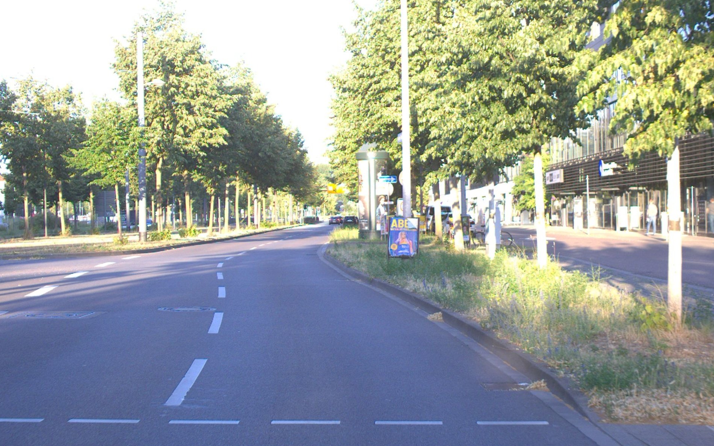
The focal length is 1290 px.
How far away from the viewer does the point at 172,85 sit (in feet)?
188

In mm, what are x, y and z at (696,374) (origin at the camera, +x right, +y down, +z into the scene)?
(2820, 1255, 10754)

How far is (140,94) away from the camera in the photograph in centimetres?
5750

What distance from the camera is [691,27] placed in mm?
11360

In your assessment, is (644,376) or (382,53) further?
(382,53)

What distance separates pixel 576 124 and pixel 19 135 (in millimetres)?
62459

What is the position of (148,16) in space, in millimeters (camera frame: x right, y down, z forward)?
(-9605, -9468, 59433)

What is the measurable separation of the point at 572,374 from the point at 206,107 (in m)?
48.7

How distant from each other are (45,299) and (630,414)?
13.6 meters

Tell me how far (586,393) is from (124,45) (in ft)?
166

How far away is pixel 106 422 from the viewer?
359 inches

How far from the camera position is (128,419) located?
920 centimetres

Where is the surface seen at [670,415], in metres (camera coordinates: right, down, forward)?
(2.18, 1.33, 9.01)

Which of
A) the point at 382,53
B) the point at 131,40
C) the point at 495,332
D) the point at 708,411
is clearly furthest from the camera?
the point at 131,40

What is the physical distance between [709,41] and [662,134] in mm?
939

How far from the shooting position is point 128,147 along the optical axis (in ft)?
160

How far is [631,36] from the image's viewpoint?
40.3 ft

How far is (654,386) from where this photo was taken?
978 cm

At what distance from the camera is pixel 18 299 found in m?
20.7

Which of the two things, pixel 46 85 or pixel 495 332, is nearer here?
pixel 495 332

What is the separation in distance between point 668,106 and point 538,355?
8.59ft

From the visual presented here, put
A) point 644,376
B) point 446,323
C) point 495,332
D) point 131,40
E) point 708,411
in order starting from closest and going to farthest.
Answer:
1. point 708,411
2. point 644,376
3. point 495,332
4. point 446,323
5. point 131,40

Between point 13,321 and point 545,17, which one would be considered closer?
point 13,321
